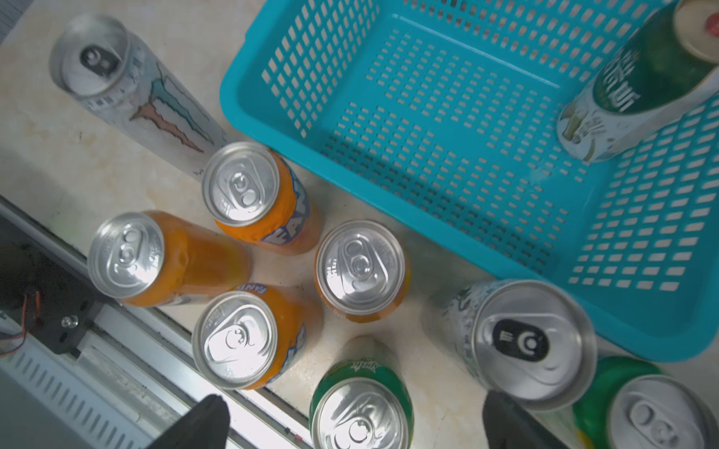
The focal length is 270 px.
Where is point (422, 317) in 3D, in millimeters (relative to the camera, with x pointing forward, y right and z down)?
(259, 61, 85)

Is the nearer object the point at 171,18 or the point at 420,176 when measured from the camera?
the point at 420,176

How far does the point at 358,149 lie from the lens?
29.8cm

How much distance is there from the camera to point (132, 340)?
0.276 meters

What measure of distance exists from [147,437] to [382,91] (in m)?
0.410

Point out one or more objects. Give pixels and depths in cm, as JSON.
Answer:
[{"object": "tall silver-white can", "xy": [92, 57], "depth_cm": 17.4}]

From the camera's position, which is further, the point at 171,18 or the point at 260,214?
the point at 171,18

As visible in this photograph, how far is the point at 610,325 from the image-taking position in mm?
154

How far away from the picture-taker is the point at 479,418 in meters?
0.239

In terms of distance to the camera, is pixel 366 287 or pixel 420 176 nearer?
pixel 366 287

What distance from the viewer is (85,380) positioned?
0.877ft

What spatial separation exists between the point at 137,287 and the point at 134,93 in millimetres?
116

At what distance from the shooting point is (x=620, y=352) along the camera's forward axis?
0.175m

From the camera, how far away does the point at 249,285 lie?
0.174 m

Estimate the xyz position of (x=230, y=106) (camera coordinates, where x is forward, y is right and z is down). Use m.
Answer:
(0.200, -0.093, -0.078)

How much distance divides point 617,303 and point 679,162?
0.382ft

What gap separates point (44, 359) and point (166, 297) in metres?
0.238

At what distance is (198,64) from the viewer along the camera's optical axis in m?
0.342
